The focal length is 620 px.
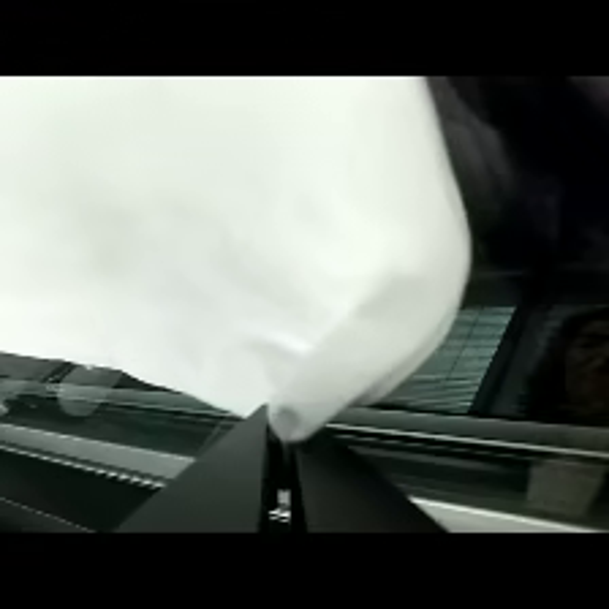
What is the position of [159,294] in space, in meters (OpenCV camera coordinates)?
(-0.036, -0.015, 0.210)

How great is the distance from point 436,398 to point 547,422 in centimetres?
3.2

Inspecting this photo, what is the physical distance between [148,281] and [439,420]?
4.15 inches

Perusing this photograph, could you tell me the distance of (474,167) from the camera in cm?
13.6

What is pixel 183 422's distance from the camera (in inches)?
11.56

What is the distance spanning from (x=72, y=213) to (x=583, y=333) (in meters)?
0.151

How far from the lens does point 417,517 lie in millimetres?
140

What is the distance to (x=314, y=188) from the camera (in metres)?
0.155

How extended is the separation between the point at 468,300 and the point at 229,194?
69 millimetres

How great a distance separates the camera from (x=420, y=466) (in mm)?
225

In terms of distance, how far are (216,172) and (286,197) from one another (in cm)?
2.0

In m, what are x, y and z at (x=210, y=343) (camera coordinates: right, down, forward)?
(-0.019, 0.002, 0.214)

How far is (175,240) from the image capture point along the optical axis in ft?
0.612

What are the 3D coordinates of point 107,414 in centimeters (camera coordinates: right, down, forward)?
(-8.4, 4.1, 33.2)

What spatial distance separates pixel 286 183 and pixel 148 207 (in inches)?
1.82

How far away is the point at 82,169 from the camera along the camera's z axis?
0.182 metres

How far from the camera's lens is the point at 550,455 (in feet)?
0.622

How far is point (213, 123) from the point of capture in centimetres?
15.2
